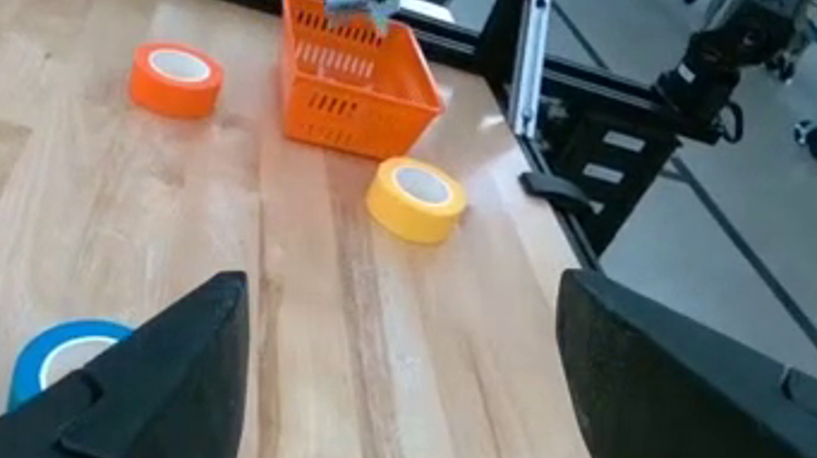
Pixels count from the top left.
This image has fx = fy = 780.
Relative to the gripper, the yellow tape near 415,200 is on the right.
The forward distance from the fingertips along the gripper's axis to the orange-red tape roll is 401 millimetres.
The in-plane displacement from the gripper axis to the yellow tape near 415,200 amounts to 42 millimetres right and 132 millimetres down.
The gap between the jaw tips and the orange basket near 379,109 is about 423 millimetres.
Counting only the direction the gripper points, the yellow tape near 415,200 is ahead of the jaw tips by 349 millimetres.
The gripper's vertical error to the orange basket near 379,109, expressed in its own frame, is 92 millimetres down.
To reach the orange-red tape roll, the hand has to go left.
